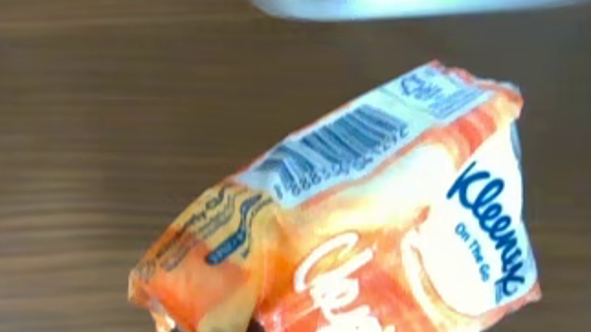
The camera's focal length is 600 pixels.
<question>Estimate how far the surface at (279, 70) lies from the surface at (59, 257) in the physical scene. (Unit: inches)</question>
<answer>3.1 inches</answer>
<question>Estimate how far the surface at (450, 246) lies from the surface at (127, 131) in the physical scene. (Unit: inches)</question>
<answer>3.6 inches</answer>
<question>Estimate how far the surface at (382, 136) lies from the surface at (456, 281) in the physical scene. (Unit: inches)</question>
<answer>1.1 inches</answer>
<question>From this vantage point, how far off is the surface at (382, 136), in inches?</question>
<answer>3.9 inches</answer>
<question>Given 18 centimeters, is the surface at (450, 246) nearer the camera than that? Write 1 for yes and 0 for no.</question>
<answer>1</answer>
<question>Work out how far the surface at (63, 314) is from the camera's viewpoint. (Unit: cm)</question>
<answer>15.6 centimeters</answer>
